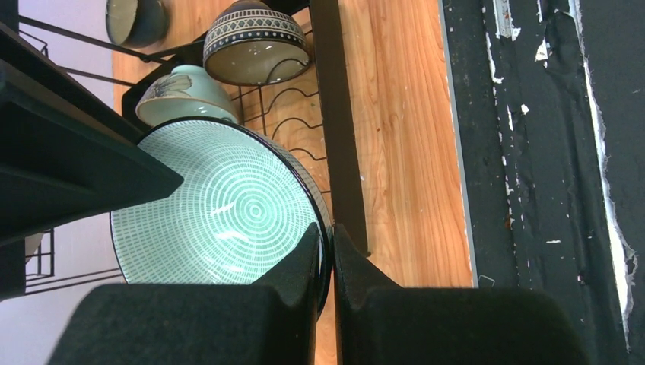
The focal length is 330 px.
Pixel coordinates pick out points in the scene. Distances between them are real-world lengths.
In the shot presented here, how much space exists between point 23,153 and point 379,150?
277mm

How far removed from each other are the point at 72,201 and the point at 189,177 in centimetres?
5.2

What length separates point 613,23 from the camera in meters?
0.224

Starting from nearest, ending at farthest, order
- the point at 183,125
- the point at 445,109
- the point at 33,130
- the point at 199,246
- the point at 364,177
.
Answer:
the point at 33,130
the point at 183,125
the point at 199,246
the point at 445,109
the point at 364,177

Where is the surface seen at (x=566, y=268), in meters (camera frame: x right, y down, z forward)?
(0.178, 0.062, 0.242)

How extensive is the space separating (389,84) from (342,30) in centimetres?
9.0

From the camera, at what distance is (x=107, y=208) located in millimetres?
138

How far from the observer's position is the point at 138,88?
519 millimetres

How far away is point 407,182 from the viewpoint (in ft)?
1.044

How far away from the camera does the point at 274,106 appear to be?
1.301 feet

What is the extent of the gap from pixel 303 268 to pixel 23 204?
105mm

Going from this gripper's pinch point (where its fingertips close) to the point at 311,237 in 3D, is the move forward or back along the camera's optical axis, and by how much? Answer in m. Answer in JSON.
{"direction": "back", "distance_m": 0.033}

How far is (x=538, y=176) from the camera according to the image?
25.3 cm

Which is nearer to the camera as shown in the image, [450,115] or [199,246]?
[199,246]

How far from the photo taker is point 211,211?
0.180m

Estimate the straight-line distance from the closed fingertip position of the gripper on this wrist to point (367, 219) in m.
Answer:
0.199

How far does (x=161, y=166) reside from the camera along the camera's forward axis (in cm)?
14.7

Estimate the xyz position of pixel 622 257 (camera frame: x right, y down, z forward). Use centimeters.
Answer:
(20.1, 4.9, 22.1)

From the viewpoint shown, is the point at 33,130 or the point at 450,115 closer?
the point at 33,130

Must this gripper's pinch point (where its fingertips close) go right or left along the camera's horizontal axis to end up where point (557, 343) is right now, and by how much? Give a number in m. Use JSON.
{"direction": "right", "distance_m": 0.022}

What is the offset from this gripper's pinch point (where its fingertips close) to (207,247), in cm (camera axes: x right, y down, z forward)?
(-6.7, 1.6, 3.3)

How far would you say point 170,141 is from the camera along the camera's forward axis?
146mm

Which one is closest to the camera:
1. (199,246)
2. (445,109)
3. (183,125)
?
(183,125)

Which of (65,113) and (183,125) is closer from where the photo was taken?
(65,113)

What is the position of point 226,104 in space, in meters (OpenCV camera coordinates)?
(-0.123, -0.098, 0.395)

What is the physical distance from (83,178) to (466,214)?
10.68 inches

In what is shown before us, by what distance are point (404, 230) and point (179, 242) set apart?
211 millimetres
